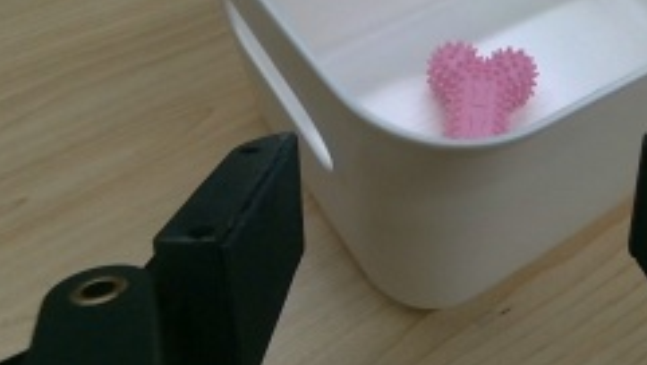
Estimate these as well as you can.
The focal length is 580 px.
Query: The spot at pixel (232, 92) — depth?
Result: 33.4 centimetres
Query: The spot at pixel (455, 210) and the spot at pixel (613, 167): which of them is farther from the lens?
Result: the spot at pixel (613, 167)
Query: the depth at the spot at pixel (441, 205)?
Result: 16.0 centimetres
Query: Report the depth value at the spot at pixel (208, 116).
Result: 32.7 centimetres
Query: What's the depth to the spot at pixel (71, 116)?
Result: 33.4 centimetres
Query: Quick one: depth of the spot at pixel (73, 79)?
Result: 34.8 centimetres
Query: Distance from the spot at pixel (232, 92) to the spot at pixel (71, 116)?
Result: 8.5 centimetres
